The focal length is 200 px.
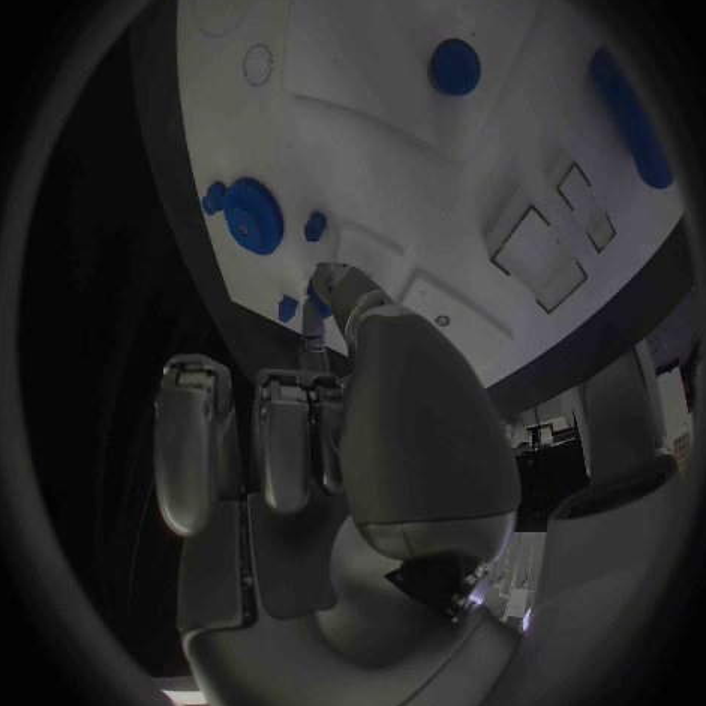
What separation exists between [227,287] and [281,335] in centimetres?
10.6

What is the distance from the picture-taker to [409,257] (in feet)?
0.491

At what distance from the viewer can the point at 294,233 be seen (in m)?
0.164

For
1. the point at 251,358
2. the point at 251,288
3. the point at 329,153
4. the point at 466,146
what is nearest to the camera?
the point at 466,146

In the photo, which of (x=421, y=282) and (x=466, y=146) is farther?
(x=421, y=282)

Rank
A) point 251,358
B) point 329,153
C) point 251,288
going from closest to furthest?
point 329,153 < point 251,288 < point 251,358

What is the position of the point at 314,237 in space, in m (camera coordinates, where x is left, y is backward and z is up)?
(0.030, -0.143, 0.071)

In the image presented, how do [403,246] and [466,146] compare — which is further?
[403,246]

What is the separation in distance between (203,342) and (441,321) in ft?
2.330

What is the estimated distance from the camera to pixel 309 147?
10.7cm

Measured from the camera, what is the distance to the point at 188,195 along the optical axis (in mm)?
154

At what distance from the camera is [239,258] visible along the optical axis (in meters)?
0.209

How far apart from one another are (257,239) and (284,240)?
1.10 inches

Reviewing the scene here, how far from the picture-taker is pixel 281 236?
0.535 feet

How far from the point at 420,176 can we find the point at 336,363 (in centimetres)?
25.2

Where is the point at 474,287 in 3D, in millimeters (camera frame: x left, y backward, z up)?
(-101, -147, 44)

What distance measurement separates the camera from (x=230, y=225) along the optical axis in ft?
0.486

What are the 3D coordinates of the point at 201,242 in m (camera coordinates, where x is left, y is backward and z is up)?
(0.201, -0.207, 0.118)

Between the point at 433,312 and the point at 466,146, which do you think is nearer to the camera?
the point at 466,146

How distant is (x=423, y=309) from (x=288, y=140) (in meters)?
0.155

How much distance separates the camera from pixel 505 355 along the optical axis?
0.183 metres

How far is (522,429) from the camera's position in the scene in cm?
77.4
